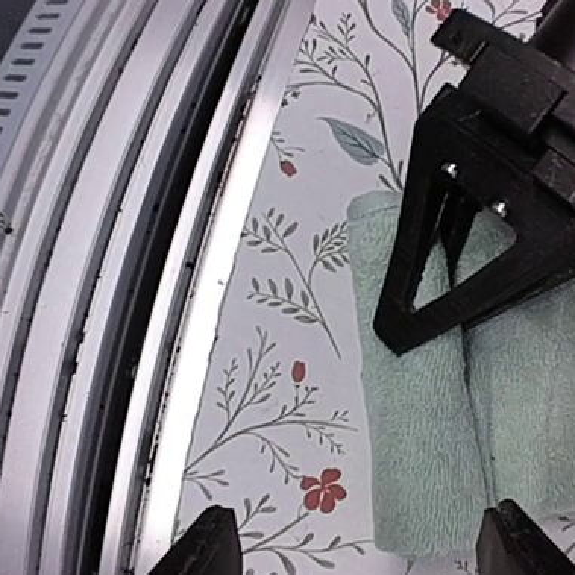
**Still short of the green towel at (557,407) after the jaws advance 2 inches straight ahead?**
Yes.

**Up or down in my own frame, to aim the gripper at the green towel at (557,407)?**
down

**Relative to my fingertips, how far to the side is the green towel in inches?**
3.1 to the right

